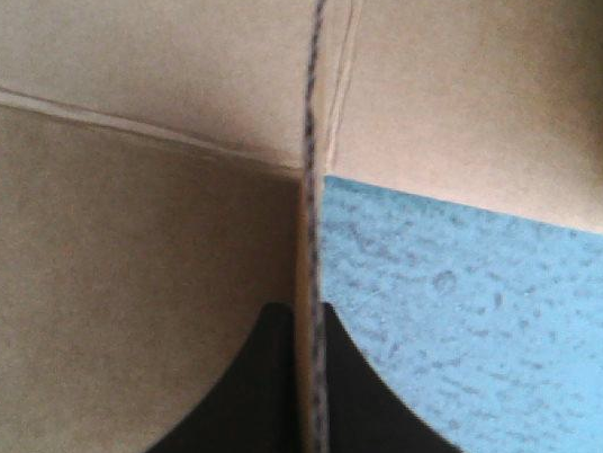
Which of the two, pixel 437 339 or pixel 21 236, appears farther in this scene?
pixel 437 339

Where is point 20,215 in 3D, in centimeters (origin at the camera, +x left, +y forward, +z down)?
(8.5, 16.9, -0.3)

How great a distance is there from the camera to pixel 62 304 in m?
0.176

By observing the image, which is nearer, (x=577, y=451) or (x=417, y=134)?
(x=417, y=134)

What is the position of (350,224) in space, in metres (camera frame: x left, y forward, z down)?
(-0.018, 0.201, -0.001)

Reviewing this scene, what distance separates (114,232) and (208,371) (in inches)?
2.22

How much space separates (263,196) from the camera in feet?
0.618

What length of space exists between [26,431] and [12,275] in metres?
0.050

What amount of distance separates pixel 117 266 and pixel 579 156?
17.8 cm

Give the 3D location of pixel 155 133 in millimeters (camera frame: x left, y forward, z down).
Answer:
(47, 175, -30)

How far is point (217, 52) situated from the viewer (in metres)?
0.177

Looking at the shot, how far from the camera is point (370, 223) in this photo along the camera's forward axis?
8.00 inches

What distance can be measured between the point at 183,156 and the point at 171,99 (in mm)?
18

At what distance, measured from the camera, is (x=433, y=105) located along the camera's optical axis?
201 millimetres

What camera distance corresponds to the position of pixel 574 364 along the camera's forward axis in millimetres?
240

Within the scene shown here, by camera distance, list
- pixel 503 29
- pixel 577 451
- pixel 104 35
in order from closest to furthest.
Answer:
pixel 104 35, pixel 503 29, pixel 577 451

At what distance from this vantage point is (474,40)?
0.659 ft

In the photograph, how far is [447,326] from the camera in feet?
0.724

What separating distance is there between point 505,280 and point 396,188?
61mm

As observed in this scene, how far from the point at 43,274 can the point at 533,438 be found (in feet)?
0.669

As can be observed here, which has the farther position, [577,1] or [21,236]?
[577,1]

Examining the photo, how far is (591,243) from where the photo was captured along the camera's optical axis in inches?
9.04

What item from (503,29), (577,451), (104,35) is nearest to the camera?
(104,35)
